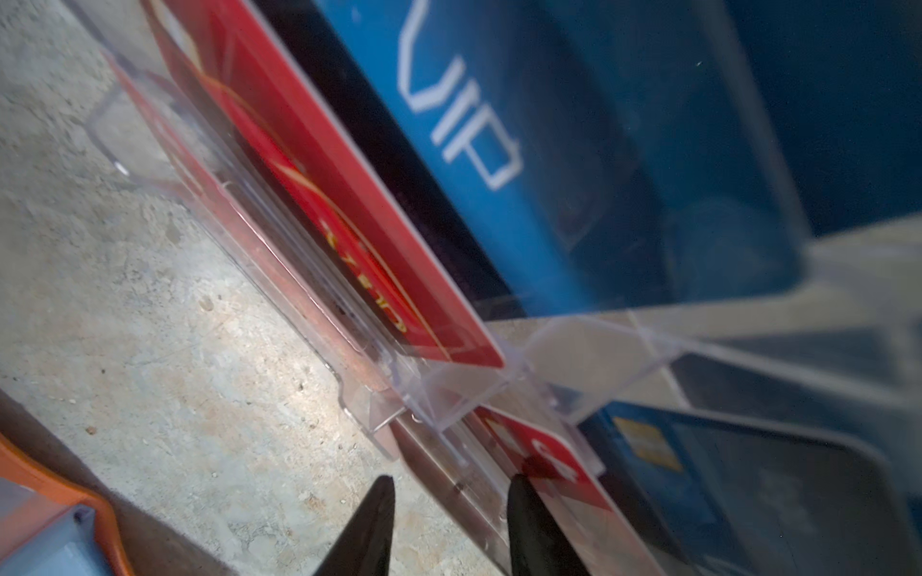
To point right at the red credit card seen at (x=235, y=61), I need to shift 1.2 inches to the left and 3.8 inches up.
